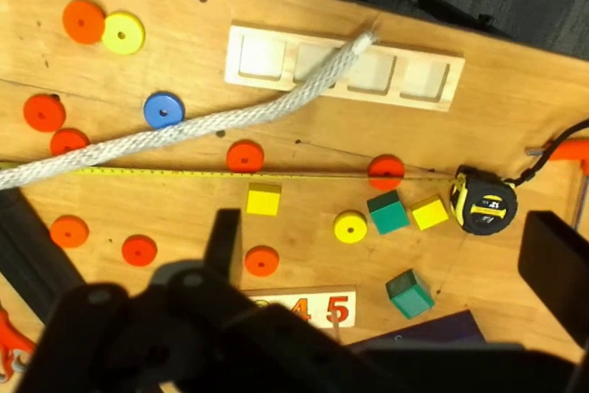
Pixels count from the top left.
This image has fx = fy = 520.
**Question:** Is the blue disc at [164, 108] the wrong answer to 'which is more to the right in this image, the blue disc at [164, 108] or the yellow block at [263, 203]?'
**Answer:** yes

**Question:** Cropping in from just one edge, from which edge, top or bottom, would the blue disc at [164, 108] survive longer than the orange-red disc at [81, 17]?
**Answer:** top

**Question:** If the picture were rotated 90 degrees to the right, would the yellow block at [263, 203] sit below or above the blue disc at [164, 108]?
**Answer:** below

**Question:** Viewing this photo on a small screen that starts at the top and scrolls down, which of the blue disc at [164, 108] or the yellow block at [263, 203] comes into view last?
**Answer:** the yellow block

